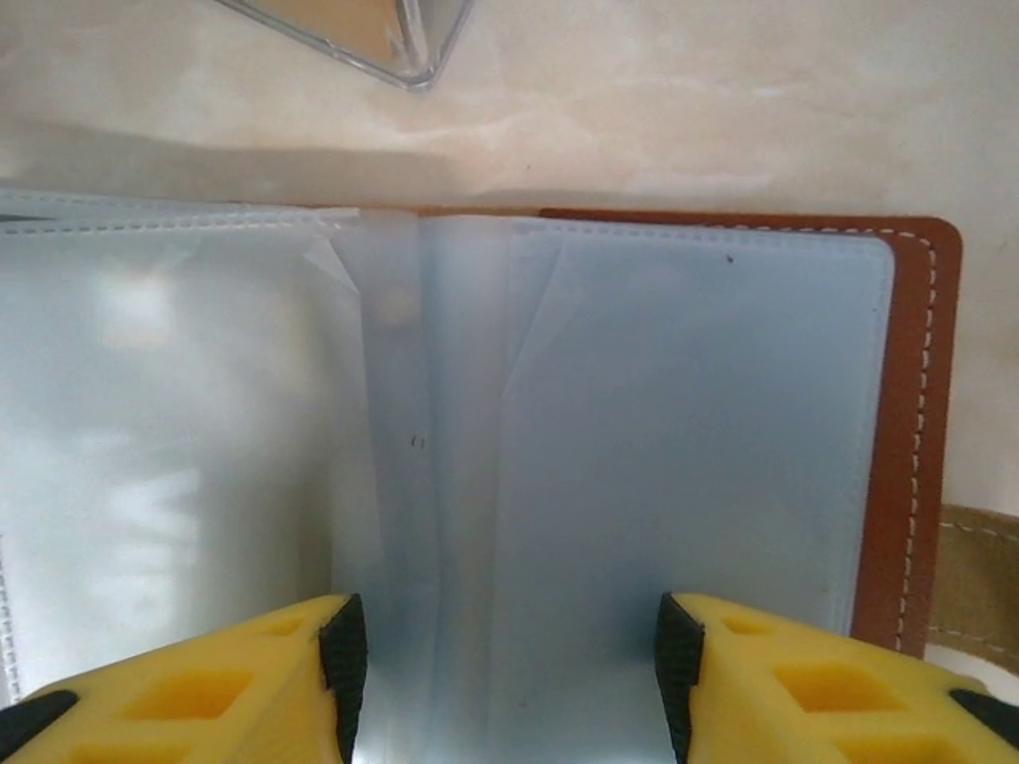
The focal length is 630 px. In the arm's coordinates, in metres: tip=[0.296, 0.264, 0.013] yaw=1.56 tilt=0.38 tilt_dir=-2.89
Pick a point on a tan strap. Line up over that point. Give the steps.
Tan strap: pixel (975, 619)
Going straight down, the gripper lands at: (514, 625)
Offset right in the image: about 0.067 m
Offset up in the image: about 0.002 m
Image right, in the arm's axes = (cos(yaw), sin(yaw)) = (cos(1.56), sin(1.56)) = (0.011, 1.000)
Image up, in the arm's axes = (-sin(yaw), cos(yaw)) = (-1.000, 0.011)
Move = offset right * image right + offset up * image up = 0.067 * (0.011, 1.000) + 0.002 * (-1.000, 0.011) = (-0.001, 0.067) m
Goal = tip + move = (0.296, 0.264) + (-0.001, 0.067) = (0.295, 0.331) m
Distance to move = sqrt((-0.001)^2 + 0.067^2) = 0.067 m
Lined up already (within 0.02 m)? 0.067 >= 0.02, so no
